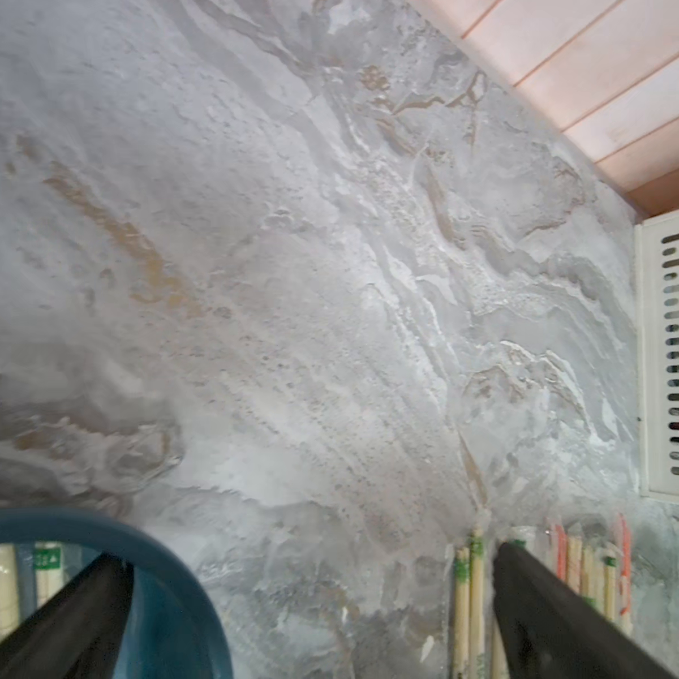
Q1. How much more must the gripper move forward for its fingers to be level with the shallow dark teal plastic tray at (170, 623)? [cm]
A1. 2

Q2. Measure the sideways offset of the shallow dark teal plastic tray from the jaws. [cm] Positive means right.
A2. -5

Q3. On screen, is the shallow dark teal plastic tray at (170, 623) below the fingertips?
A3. yes

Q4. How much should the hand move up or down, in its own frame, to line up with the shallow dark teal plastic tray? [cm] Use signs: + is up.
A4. -6

